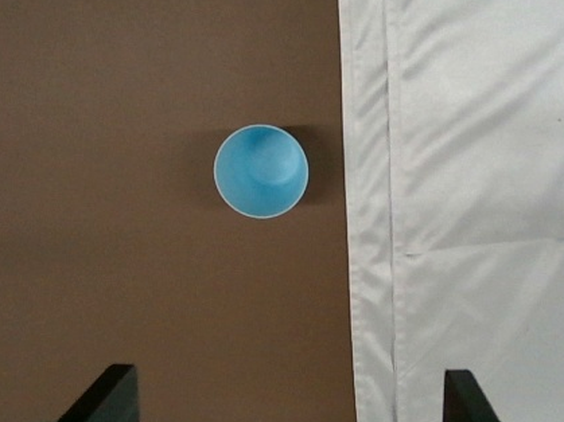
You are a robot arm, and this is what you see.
Operator: For the next grasp on the blue cup, shift left or shift right?
Robot: left
Operator: Checking alignment with the cloth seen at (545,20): does the arm go left or right?
Robot: right
Operator: Does the hand have to go higher or lower in its camera image to point at the blue cup?
Robot: up
Operator: Would the gripper still be short of the cloth after advancing 60 cm in the direction it points? Write 1 for yes and 0 for no.
Robot: 0
Operator: Up or down relative to the camera picture to get the arm pointing at the cloth?
Robot: up
Operator: How far in front of the tool tip does the blue cup sit along the tool axis, ignoring sideways offset in centimeters? Number only.
Robot: 34.7
